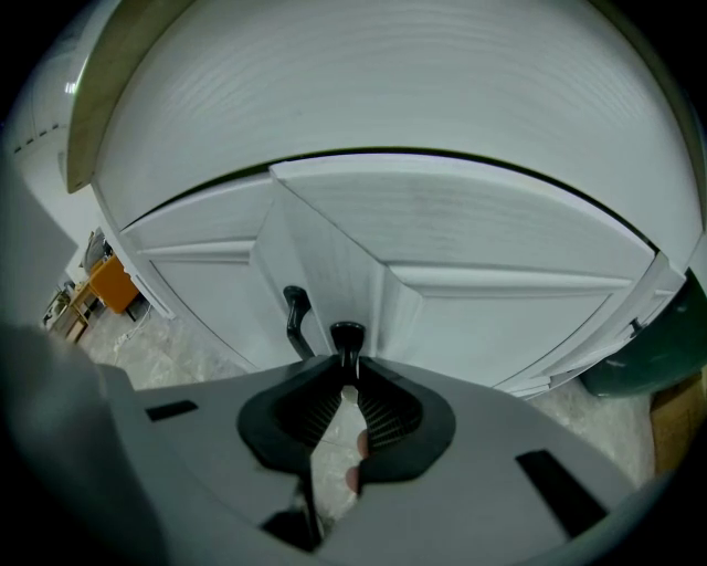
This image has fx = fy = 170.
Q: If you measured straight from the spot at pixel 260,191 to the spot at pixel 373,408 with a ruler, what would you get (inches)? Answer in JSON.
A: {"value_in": 5.1}
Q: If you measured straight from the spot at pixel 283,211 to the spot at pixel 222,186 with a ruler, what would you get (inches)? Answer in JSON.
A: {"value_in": 1.4}
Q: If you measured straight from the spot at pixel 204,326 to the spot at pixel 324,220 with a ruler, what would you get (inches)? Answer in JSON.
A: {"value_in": 11.3}
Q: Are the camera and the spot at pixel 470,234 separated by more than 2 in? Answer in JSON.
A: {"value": true}
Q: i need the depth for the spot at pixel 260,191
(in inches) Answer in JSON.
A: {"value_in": 2.4}
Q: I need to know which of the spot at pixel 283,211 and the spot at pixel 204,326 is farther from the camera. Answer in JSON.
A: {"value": "spot at pixel 204,326"}
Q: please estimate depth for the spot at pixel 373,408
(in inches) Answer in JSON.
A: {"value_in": 3.4}
